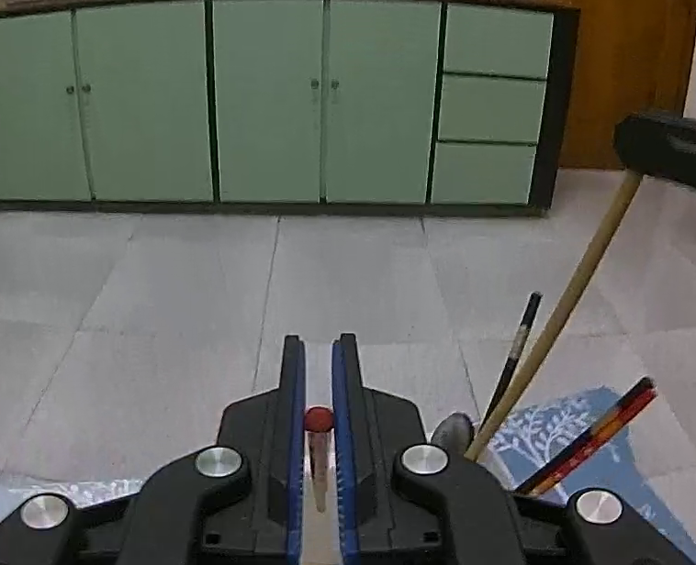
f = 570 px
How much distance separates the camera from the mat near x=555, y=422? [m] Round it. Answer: about 0.50 metres
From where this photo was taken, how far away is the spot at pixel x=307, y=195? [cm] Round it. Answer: about 191 centimetres
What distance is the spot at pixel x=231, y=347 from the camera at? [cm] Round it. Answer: about 136 centimetres
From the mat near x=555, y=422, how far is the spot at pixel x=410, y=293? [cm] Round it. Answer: about 109 centimetres
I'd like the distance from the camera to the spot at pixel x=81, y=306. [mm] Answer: about 1444 millimetres
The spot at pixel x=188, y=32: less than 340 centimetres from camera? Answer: yes
